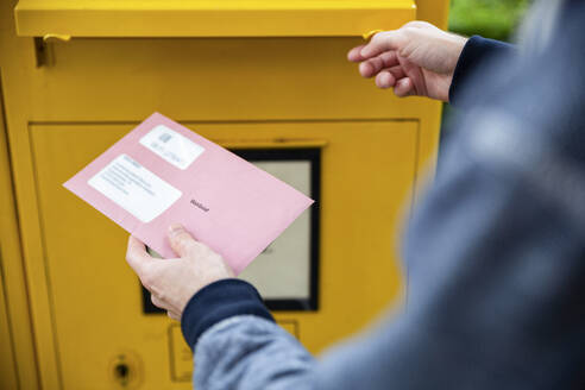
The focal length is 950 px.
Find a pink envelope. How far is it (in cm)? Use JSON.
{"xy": [187, 192], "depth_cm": 110.8}
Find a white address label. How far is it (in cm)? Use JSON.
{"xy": [134, 188], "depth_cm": 110.3}
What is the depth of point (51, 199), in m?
1.27
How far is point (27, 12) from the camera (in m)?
1.10
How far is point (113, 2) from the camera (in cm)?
113.6
